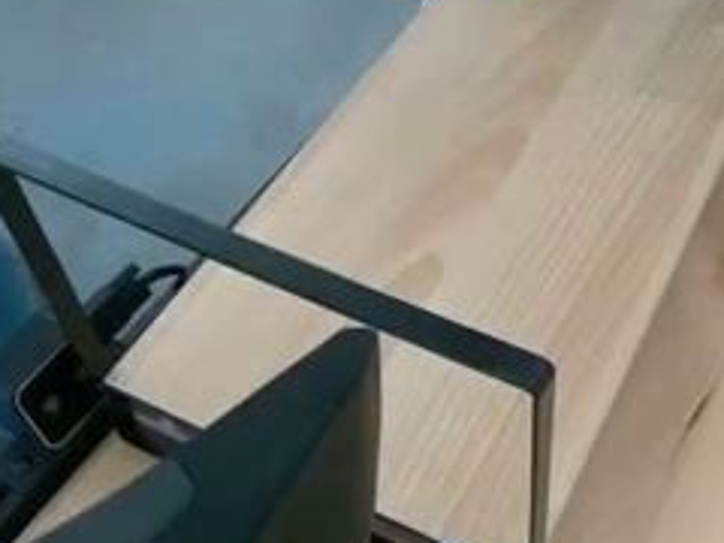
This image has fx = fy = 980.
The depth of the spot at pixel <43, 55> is 2.1 m.
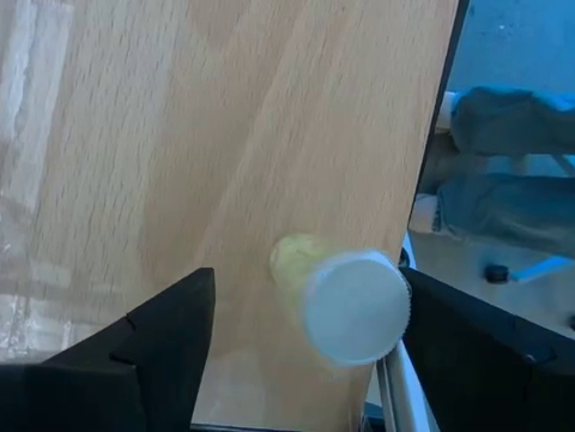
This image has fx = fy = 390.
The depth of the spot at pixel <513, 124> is 0.9 m.
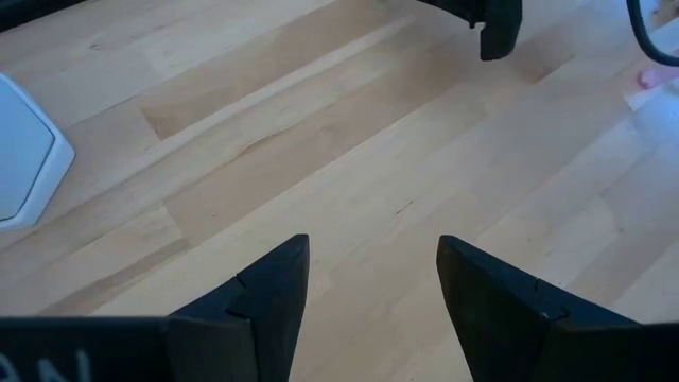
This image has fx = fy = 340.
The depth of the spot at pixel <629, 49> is 0.4 m.
